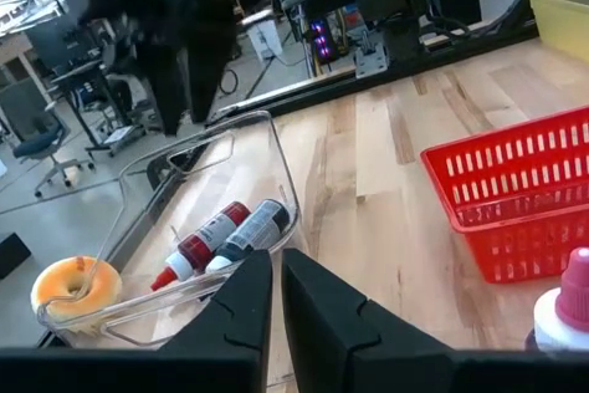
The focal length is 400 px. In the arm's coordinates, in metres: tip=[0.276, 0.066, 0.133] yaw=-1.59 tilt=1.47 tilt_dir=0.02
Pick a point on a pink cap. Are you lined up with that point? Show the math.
Pink cap: pixel (588, 307)
Where the gripper would land if lowered vertically: below the picture
Error right in the picture ≈ 0.085 m
Error up in the picture ≈ 0.010 m
Picture right, in the arm's axes = (cos(yaw), sin(yaw)) = (cos(-1.59), sin(-1.59)) = (-0.019, -1.000)
Picture up, in the arm's axes = (-sin(yaw), cos(yaw)) = (1.000, -0.019)
Move = error right × picture right + error up × picture up = 0.085 × (-0.019, -1.000) + 0.010 × (1.000, -0.019) = (0.008, -0.085) m
Target = tip + move = (0.276, 0.066) + (0.008, -0.085) = (0.284, -0.019) m
Distance to move = √(0.008² + (-0.085)²) = 0.085 m
Lined up (within 0.02 m)? 0.085 ≥ 0.02, so no
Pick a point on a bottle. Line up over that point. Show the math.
Bottle: pixel (259, 233)
Where the gripper would land if lowered vertically: below the picture
Error right in the picture ≈ -0.044 m
Error up in the picture ≈ 0.217 m
Picture right, in the arm's axes = (cos(yaw), sin(yaw)) = (cos(-1.59), sin(-1.59)) = (-0.019, -1.000)
Picture up, in the arm's axes = (-sin(yaw), cos(yaw)) = (1.000, -0.019)
Move = error right × picture right + error up × picture up = -0.044 × (-0.019, -1.000) + 0.217 × (1.000, -0.019) = (0.218, 0.040) m
Target = tip + move = (0.276, 0.066) + (0.218, 0.040) = (0.494, 0.106) m
Distance to move = √(0.218² + 0.040²) = 0.222 m
Lined up before moving (within 0.02 m)? 0.222 ≥ 0.02, so no
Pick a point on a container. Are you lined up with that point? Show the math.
Container: pixel (532, 180)
Where the gripper would land if lowered vertically: below the picture
Error right in the picture ≈ 0.173 m
Error up in the picture ≈ 0.190 m
Picture right, in the arm's axes = (cos(yaw), sin(yaw)) = (cos(-1.59), sin(-1.59)) = (-0.019, -1.000)
Picture up, in the arm's axes = (-sin(yaw), cos(yaw)) = (1.000, -0.019)
Move = error right × picture right + error up × picture up = 0.173 × (-0.019, -1.000) + 0.190 × (1.000, -0.019) = (0.187, -0.177) m
Target = tip + move = (0.276, 0.066) + (0.187, -0.177) = (0.463, -0.111) m
Distance to move = √(0.187² + (-0.177)²) = 0.257 m
Lined up (within 0.02 m)? 0.257 ≥ 0.02, so no
